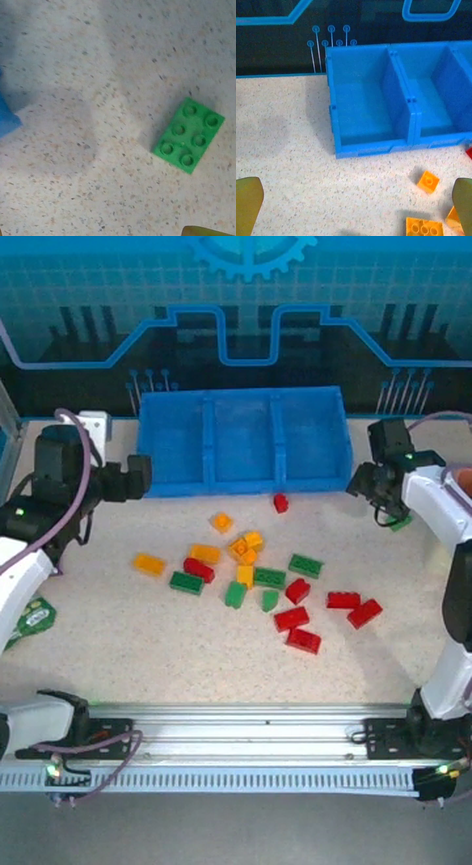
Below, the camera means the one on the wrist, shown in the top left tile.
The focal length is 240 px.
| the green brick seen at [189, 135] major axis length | 2 in |
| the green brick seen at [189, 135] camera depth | 7 in |
